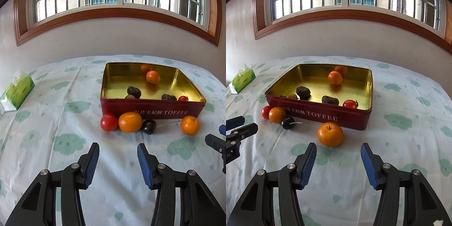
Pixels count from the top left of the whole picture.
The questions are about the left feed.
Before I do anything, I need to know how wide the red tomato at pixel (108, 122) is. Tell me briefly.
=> Looks like 0.031 m.
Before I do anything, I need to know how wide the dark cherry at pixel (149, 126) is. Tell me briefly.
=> Looks like 0.024 m.
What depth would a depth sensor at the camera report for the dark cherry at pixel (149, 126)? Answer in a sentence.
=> I'd estimate 0.175 m.
